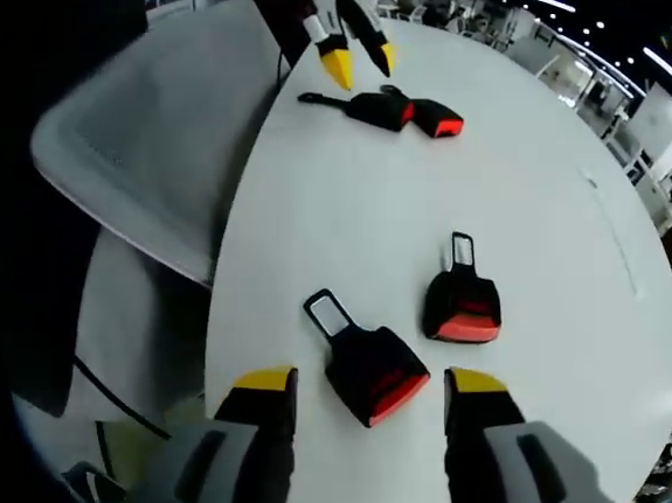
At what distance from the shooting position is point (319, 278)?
6.93 inches

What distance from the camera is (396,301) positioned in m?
0.168

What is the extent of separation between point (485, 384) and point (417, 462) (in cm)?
9.6

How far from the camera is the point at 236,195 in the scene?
0.215 meters

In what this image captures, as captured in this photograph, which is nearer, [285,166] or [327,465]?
[327,465]

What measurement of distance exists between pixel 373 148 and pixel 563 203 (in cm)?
28.4

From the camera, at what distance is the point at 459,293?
0.145m

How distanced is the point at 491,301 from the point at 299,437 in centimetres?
15.5

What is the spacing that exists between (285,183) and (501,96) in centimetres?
57.6

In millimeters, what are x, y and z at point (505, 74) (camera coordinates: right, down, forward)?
(612, -690, 583)

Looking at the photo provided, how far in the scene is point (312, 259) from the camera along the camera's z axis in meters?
0.183

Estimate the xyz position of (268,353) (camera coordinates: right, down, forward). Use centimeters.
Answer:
(-4.6, 6.6, 14.9)

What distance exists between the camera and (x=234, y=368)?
0.143 metres

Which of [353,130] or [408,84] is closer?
[353,130]

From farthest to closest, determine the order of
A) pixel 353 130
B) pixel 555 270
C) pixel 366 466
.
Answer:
pixel 353 130 → pixel 555 270 → pixel 366 466

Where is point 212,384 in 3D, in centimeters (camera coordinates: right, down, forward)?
(-8.7, 8.9, 13.6)

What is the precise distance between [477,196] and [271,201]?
0.203 m

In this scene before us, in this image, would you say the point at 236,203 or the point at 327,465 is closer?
the point at 327,465

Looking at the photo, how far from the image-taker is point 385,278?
0.177 m

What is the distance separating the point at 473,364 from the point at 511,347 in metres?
0.040

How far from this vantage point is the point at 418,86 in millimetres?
356

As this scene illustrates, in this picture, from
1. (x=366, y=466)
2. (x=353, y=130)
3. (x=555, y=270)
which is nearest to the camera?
(x=366, y=466)

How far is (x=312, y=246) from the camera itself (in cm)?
18.8
